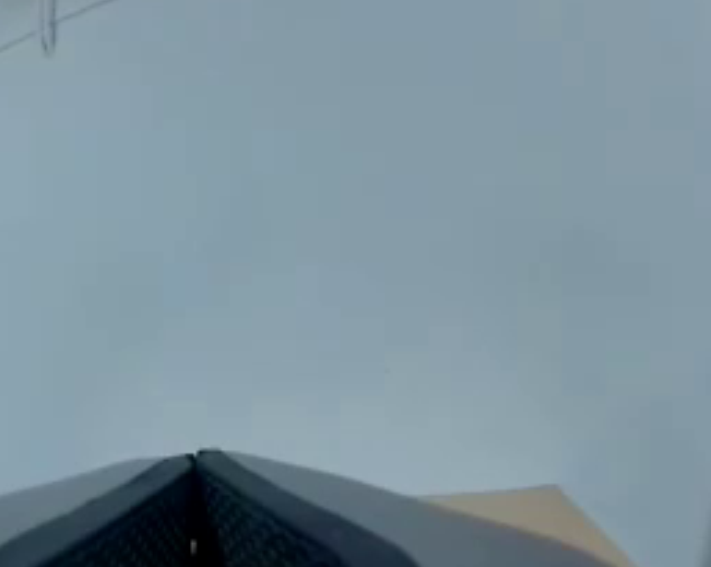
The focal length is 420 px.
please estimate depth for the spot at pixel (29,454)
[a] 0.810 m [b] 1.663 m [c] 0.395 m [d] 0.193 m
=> [a] 0.810 m
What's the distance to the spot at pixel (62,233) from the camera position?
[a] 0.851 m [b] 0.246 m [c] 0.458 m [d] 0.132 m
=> [a] 0.851 m
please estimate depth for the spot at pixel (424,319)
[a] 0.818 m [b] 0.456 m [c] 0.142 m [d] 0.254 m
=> [a] 0.818 m
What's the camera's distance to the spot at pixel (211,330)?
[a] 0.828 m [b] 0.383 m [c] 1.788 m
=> [a] 0.828 m
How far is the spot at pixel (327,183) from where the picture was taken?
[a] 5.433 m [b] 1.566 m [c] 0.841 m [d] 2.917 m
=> [c] 0.841 m
